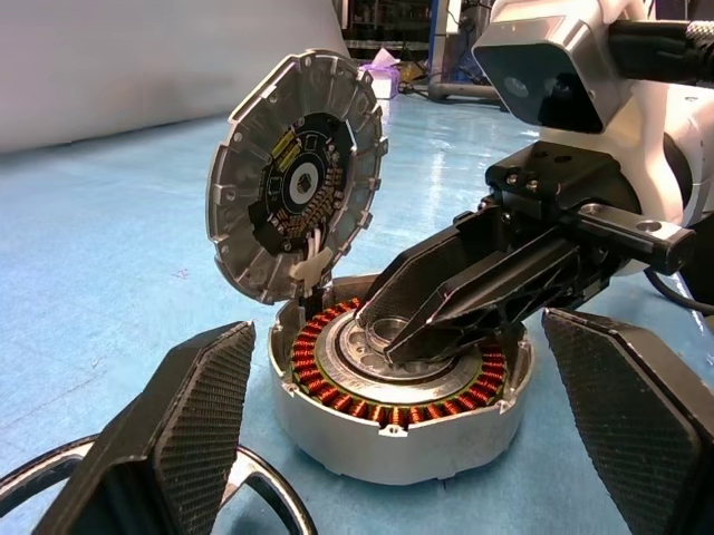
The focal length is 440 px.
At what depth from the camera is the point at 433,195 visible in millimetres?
400

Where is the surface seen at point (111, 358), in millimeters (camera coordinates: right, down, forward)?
(-108, 36, 186)

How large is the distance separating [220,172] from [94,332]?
128 mm

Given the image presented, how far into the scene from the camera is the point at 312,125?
0.151m

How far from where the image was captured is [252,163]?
131mm

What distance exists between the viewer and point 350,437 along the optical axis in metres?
0.126

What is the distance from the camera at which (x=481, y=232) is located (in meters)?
0.175

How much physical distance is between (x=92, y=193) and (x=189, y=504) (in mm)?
378

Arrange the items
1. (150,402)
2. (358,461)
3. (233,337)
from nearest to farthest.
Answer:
(150,402) < (233,337) < (358,461)

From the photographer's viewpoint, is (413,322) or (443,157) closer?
(413,322)

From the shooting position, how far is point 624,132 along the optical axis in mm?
148

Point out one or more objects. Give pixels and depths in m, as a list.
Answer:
- housing [397, 390]: 0.140 m

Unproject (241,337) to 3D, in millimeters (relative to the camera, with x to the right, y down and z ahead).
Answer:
(-26, 14, 95)

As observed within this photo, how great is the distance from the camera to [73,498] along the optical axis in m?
0.054

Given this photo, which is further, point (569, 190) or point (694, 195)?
point (694, 195)

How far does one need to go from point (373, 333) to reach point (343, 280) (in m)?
0.043

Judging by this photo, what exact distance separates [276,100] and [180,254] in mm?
176

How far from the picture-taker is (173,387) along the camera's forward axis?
0.227 ft
